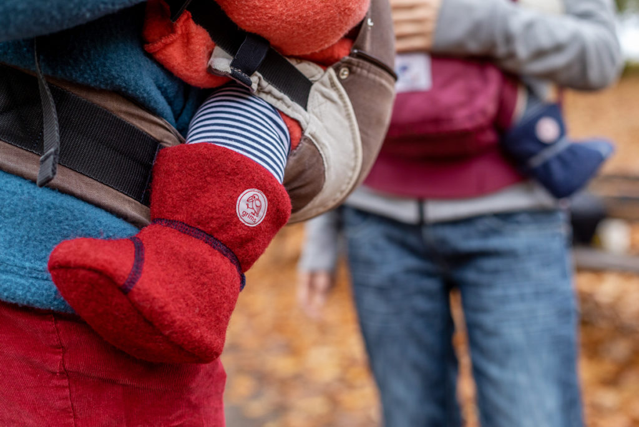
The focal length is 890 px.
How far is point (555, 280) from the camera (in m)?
1.167
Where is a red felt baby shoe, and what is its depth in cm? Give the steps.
Position in the image: (177, 257)
Edges: (102, 336), (263, 168)
Span in pixels = √((263 - 102)² + (336 - 168)²) = 233 px
Physical span ≈ 17.3 cm
Distance from the camera = focal length × physical span / span in pixels = 890 × 17.3 / 233 = 66.1 cm
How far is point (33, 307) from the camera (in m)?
0.689
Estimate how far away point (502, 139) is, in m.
1.153
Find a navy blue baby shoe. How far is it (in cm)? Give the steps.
Position in the image: (554, 150)
Edges: (514, 125), (593, 176)
Span in pixels = √((593 - 514)² + (176 - 125)²) = 94 px
Physical span ≈ 12.1 cm
Distance from the camera = focal length × physical span / span in pixels = 890 × 12.1 / 94 = 114.6 cm
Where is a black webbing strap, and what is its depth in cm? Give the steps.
Position in the image: (47, 127)
Edges: (37, 39), (50, 181)
Span in pixels = √((50 - 37)² + (181 - 39)²) = 143 px
Physical span ≈ 10.9 cm
Distance from the camera = focal length × physical span / span in pixels = 890 × 10.9 / 143 = 67.8 cm
